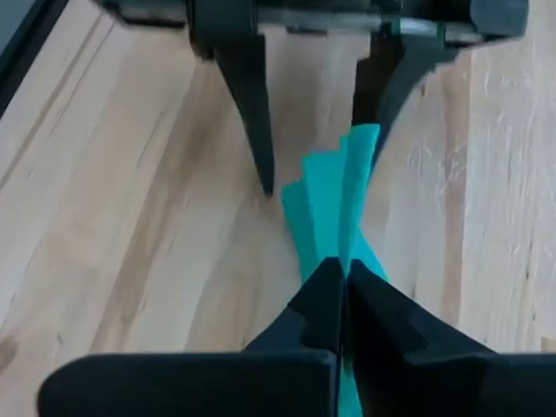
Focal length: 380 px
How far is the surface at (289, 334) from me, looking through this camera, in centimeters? 6.3
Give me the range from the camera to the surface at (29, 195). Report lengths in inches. 8.4
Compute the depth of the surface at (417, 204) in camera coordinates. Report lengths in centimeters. 21.1
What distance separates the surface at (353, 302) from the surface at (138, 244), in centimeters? 15.0
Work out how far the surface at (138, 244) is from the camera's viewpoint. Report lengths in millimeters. 204
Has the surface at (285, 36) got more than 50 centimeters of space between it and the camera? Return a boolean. False
